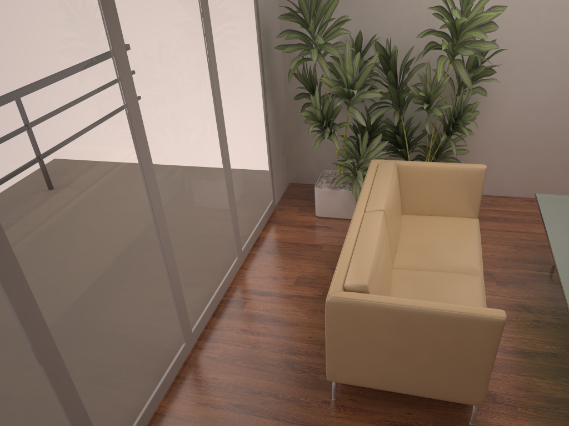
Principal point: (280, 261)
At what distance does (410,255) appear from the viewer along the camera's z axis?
3433 mm

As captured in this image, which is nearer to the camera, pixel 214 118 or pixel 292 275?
pixel 214 118

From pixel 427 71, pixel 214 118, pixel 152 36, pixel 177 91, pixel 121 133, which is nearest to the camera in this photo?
pixel 121 133

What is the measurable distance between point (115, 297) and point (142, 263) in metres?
0.28

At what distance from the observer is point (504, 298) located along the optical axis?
3607mm

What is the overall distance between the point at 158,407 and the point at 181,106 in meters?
1.83

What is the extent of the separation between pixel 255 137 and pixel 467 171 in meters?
1.74

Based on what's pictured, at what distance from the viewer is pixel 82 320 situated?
2220mm

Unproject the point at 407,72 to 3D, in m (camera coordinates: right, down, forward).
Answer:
(1.08, -1.62, 4.20)

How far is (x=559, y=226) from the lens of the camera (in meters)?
3.33

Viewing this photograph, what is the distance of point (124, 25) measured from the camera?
7.54 feet

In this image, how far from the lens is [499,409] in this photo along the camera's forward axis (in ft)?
9.26

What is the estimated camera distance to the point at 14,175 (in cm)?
177

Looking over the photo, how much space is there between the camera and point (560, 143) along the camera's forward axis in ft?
14.6

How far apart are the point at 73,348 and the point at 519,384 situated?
2510 millimetres

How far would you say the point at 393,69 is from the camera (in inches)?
158

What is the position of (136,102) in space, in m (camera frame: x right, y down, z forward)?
(-0.72, -0.79, 2.44)

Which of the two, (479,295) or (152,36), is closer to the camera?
(152,36)

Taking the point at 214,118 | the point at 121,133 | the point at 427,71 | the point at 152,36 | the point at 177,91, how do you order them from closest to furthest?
the point at 121,133 < the point at 152,36 < the point at 177,91 < the point at 214,118 < the point at 427,71

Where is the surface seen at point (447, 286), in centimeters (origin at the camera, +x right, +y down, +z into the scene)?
(105, 16, 310)

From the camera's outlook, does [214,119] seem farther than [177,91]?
Yes

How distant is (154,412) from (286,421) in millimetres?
808

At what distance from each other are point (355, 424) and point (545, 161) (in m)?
3.28
